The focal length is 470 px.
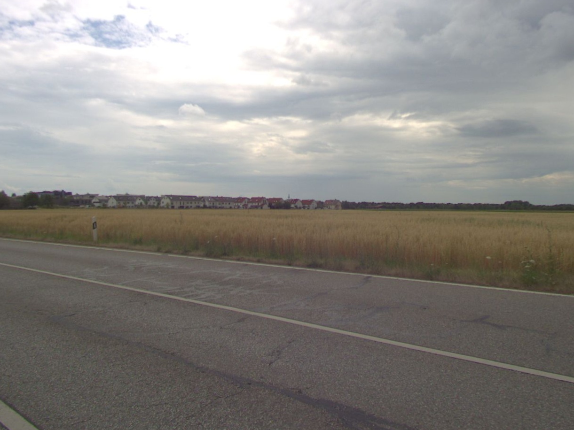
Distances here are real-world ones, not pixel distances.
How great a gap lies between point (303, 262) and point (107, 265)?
4.71m

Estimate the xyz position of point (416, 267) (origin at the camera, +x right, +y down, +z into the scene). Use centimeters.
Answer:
(269, 106, 987)

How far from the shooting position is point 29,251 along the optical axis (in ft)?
50.7

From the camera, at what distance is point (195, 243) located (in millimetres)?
14035

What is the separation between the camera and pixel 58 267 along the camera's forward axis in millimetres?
11002

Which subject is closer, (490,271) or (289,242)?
(490,271)

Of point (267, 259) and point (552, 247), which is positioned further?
point (267, 259)

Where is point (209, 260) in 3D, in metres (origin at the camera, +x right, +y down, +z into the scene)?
(-1.98, 1.14, 11.99)

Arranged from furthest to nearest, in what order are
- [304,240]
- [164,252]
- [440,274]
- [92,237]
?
[92,237], [164,252], [304,240], [440,274]

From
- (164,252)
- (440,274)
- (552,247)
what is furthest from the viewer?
(164,252)

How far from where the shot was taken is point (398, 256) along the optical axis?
11.1 metres

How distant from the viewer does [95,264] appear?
37.8 feet

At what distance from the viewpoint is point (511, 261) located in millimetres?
9672

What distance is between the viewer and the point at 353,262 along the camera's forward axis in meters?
10.4

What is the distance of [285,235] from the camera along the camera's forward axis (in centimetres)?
1368

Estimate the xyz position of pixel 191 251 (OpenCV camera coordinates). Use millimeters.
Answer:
(-2783, 1024, 13610)

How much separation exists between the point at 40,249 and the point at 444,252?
13.2 meters

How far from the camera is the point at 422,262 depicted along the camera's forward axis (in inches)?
428

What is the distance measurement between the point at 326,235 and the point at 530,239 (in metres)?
4.85

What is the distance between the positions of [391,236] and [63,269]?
26.3ft

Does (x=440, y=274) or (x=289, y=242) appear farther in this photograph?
(x=289, y=242)

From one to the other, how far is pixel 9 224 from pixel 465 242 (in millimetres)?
25066

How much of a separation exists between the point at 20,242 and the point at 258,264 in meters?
13.4
